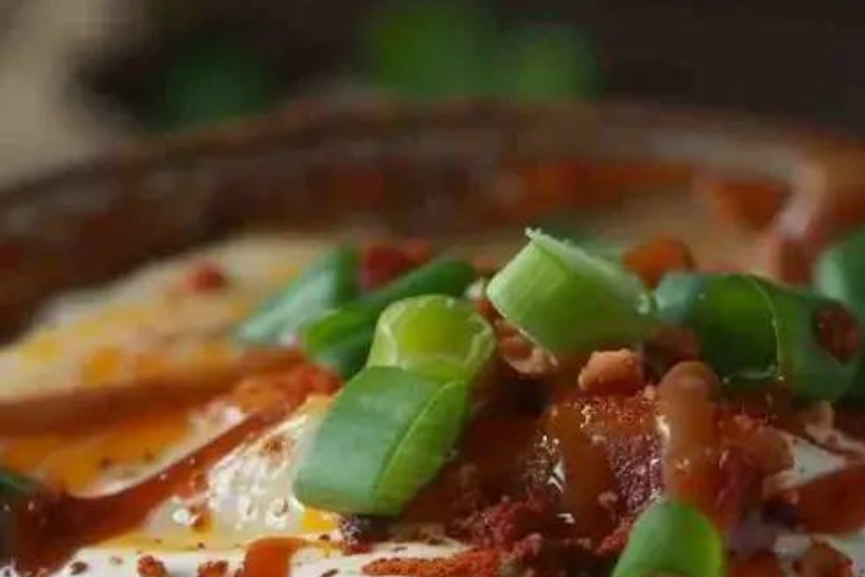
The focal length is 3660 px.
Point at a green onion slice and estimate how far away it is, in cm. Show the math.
Pixel: (763, 331)
Endpoints: (656, 287), (857, 368)
Size in the image = sqrt((857 - 656)^2 + (368 - 287)^2) = 217 px
Actual size ≈ 1.8 cm
Distance = focal length * actual size / size in the image = 3660 * 1.8 / 217 = 30.4 cm
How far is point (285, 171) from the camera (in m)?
0.38
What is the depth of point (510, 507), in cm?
29.3
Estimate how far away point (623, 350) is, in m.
0.30
